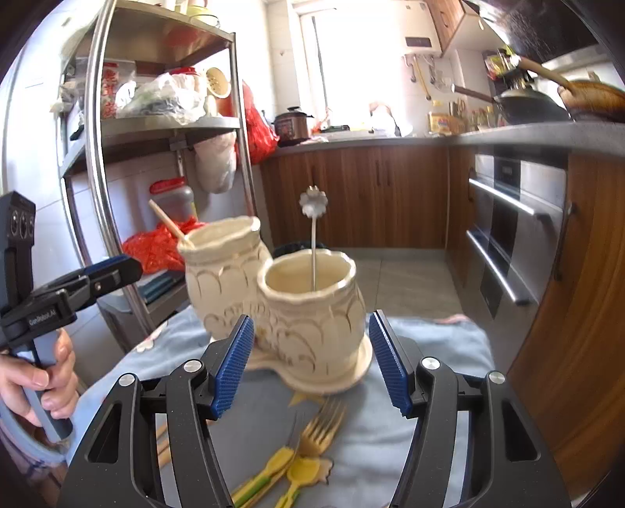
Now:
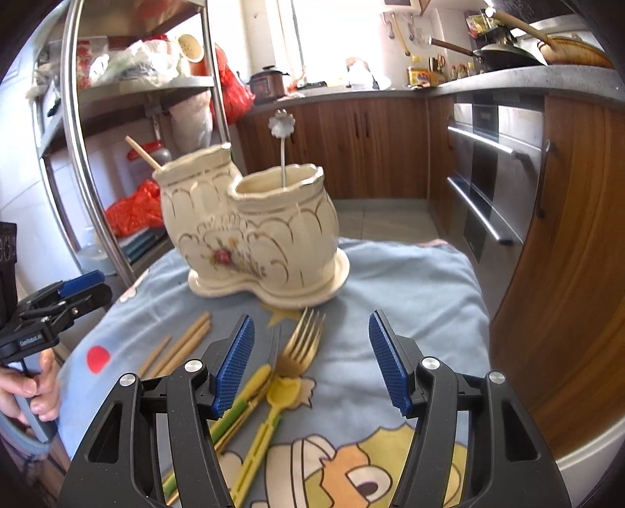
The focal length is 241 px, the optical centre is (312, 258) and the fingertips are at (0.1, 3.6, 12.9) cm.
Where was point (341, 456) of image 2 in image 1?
out of view
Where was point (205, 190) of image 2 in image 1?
[234, 275]
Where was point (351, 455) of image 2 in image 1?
out of view
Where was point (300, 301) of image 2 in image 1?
[324, 388]
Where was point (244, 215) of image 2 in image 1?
[275, 311]
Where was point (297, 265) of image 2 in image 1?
[324, 359]
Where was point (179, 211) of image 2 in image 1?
[205, 293]
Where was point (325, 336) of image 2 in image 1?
[346, 421]
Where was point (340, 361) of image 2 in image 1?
[357, 444]
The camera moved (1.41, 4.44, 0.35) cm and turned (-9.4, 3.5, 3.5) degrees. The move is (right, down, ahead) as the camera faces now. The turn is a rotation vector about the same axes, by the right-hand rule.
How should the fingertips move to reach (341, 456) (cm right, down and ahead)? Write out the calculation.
Match in image 1: out of view, so can't triangulate
Depth by eye ≈ 11.1 cm
Right of the camera ≈ 1.7 cm
Down from the camera ≈ 12.3 cm
From the fingertips = (right, down, depth) − fingertips = (1.7, 12.3, 11.1) − (0.1, 3.6, 12.9) = (1.6, 8.7, -1.8) cm
If I closed now, would that point be between the fingertips? no
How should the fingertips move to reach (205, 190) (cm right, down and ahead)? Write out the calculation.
Match in image 1: (234, 275)
Lens distortion: too large to triangulate
Depth by eye ≈ 18.2 cm
Right of the camera ≈ -9.0 cm
Down from the camera ≈ -5.7 cm
From the fingertips = (right, down, depth) − fingertips = (-9.0, -5.7, 18.2) − (0.1, 3.6, 12.9) = (-9.1, -9.3, 5.3) cm
If I closed now, would that point be between the fingertips? no
